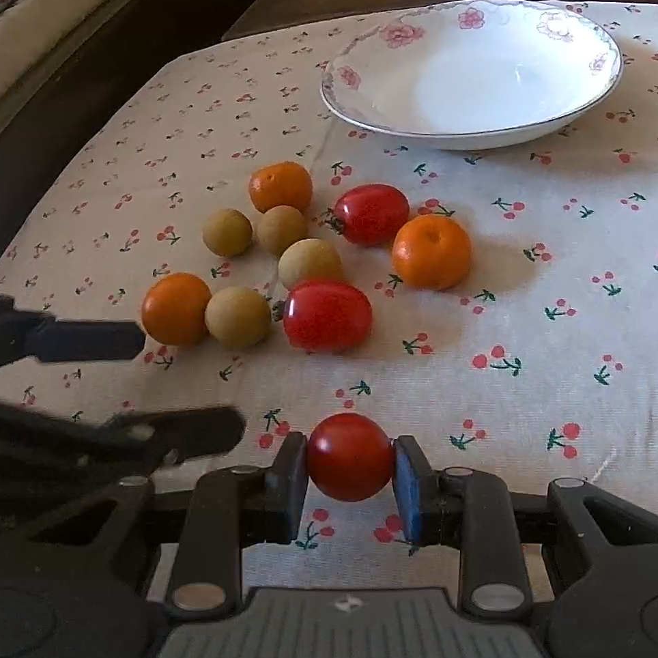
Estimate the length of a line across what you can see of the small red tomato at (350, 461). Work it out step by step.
Actual span ≈ 2.5 cm
Opposite edges: (350, 413), (350, 501)
Span in pixels = 501 − 413 = 88 px
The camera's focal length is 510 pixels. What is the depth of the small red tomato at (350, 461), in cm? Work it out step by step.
Depth = focal length × actual span / span in pixels = 510 × 2.5 / 88 = 14.5 cm
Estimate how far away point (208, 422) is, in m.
0.167
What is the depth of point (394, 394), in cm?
20.1
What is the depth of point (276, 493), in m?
0.100
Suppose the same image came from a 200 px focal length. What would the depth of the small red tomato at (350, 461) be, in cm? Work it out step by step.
Depth = focal length × actual span / span in pixels = 200 × 2.5 / 88 = 5.7 cm
